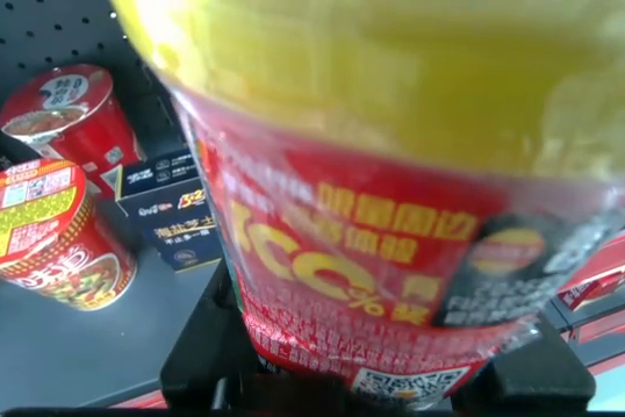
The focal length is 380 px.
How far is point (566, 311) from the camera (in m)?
0.70
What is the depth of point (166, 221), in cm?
27.6
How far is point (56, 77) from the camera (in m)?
0.34
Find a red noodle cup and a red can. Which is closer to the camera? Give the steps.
Red noodle cup: at (30, 236), depth ~ 23.9 cm
Red can: at (60, 114), depth ~ 31.1 cm
Comparison: 23.9 < 31.1
Closer: red noodle cup
